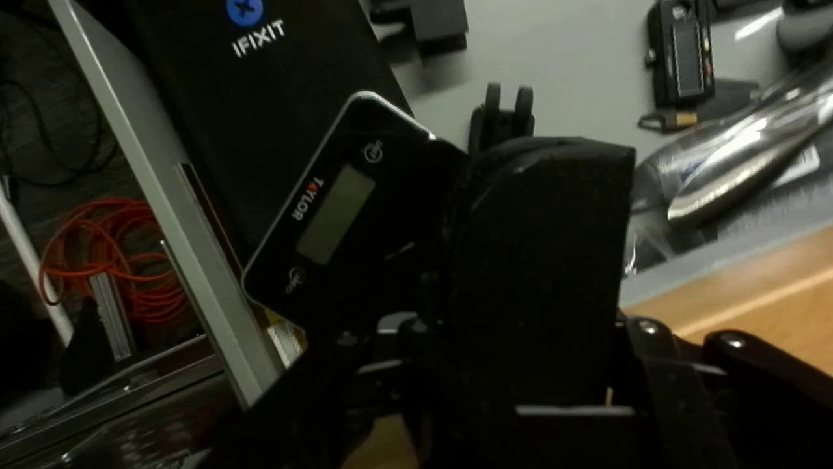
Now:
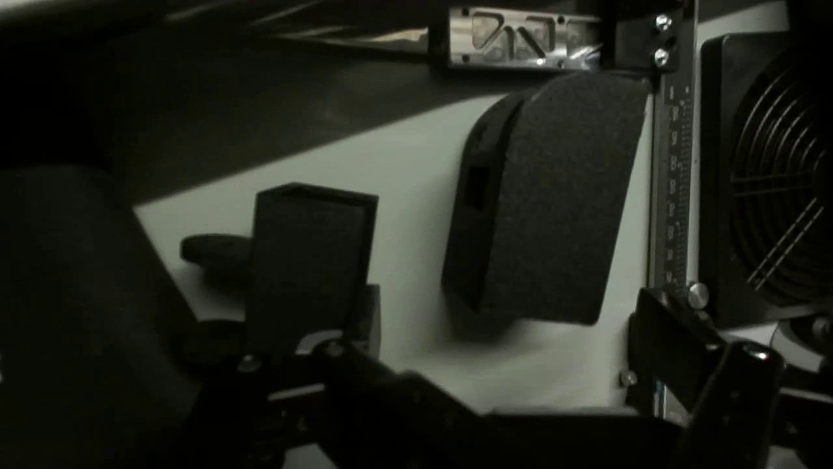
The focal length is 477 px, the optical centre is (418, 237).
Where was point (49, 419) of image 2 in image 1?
[306, 59]
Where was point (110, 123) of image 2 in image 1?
out of view
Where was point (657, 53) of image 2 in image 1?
out of view
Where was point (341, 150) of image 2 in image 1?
out of view
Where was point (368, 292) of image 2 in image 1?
on the gripper
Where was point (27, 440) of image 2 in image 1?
[297, 70]
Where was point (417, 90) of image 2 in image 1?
out of view
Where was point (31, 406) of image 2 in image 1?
[298, 52]
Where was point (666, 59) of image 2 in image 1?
out of view
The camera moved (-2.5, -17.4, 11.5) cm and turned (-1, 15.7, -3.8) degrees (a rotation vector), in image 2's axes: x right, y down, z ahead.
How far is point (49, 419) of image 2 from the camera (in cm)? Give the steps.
Match in image 1: (306, 59)
Lens distortion: small
Corrected for the turn = (306, 59) rotated by (1, -15.7, 3.8) degrees = (168, 17)
Shift in y = 17 - 419 = -402 px
Pixels from centre = 17 - 237 = -220 px
Depth = (focal length * move down - pixels from centre * move ahead) / shift = (477 * (-17.4) - (-220) * 11.5) / (-402) = (-8299.8 - (-2530)) / (-402) = -5769.8 / (-402) = 14.4 cm
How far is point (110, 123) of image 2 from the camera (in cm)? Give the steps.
Match in image 1: out of view, so can't triangulate
Depth ~ 16.5 cm
